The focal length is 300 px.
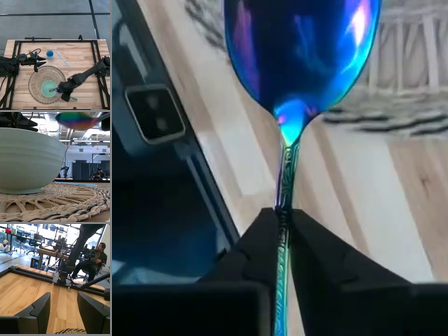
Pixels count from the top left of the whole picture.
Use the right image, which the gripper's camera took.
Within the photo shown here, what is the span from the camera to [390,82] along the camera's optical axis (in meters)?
0.181

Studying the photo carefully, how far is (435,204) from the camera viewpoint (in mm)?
194

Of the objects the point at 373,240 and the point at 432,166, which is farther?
the point at 373,240

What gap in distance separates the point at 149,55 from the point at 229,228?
0.161 meters

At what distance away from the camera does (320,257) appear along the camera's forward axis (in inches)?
2.78

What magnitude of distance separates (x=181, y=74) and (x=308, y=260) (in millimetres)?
205

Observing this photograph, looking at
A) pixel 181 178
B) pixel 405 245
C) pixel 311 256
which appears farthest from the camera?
pixel 181 178

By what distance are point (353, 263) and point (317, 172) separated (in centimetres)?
15.1

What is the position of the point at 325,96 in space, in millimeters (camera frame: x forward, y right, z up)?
(100, 14, 23)

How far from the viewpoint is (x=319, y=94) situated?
0.100m

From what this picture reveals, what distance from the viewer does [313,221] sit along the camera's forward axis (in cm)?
9.6

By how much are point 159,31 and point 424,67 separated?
192 millimetres

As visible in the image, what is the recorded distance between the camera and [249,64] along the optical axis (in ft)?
0.324

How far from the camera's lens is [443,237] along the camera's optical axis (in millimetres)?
198

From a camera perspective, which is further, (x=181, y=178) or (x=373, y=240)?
(x=181, y=178)

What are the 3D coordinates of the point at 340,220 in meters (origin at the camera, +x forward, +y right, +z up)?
(0.222, 0.043, -0.038)

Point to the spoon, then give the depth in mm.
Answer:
[300, 56], 97 mm

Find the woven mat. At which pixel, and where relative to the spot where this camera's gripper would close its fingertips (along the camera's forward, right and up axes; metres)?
(440, 64), offset (0.060, 0.085, 0.075)

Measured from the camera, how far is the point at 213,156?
24.7 cm
